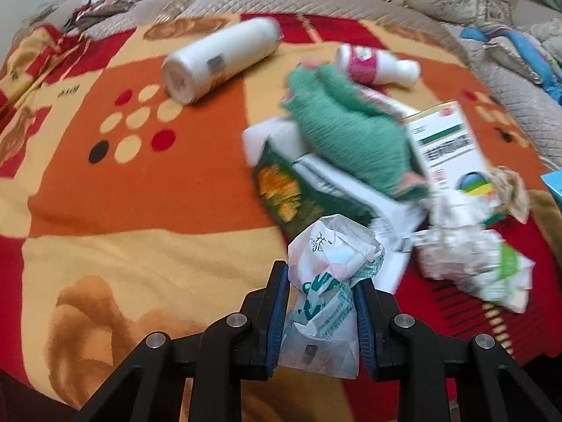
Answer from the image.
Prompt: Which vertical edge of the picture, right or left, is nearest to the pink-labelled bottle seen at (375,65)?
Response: right

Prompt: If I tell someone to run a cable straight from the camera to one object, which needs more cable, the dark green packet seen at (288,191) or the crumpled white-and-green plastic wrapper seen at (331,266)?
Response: the dark green packet

